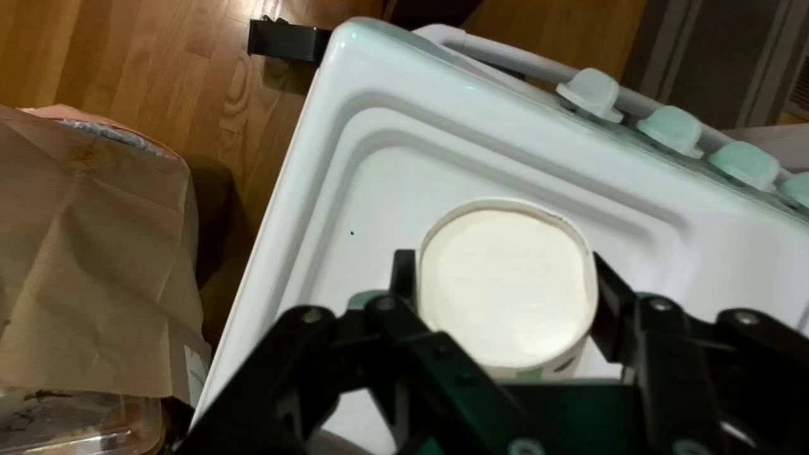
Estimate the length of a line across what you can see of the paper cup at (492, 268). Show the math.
Real span: about 6.2 cm
Opposite edges: (435, 224), (584, 341)
Span in the image = sqrt((584 - 435)^2 + (341 - 224)^2) = 189 px
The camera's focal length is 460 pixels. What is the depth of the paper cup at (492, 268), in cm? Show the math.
Depth = focal length * real span / span in the image = 460 * 6.2 / 189 = 15.1 cm
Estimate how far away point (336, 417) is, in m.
0.293
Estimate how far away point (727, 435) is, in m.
0.073
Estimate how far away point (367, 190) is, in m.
0.274
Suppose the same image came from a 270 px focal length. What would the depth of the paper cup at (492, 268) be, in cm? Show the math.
Depth = focal length * real span / span in the image = 270 * 6.2 / 189 = 8.9 cm
